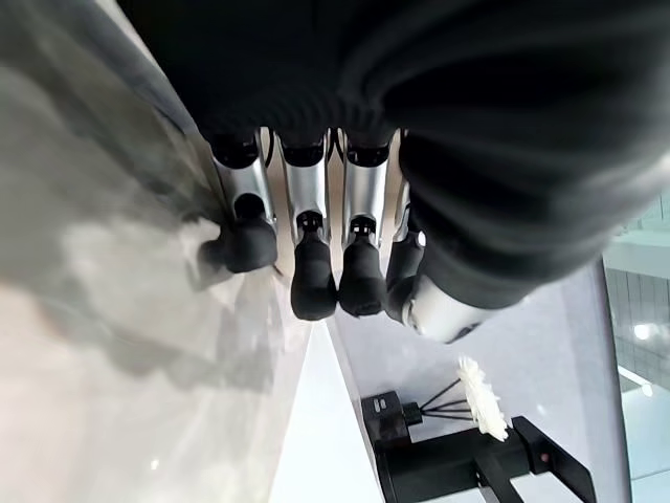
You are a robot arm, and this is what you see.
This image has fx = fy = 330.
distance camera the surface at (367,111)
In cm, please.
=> around 6.9 centimeters
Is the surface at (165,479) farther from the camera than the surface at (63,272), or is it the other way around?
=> the surface at (165,479)
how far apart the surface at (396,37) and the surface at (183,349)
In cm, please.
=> around 9.7 centimeters
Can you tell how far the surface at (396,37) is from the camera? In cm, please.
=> around 4.9 centimeters
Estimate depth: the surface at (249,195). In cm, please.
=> around 11.6 centimeters
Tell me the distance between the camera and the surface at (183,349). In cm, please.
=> around 10.0 centimeters
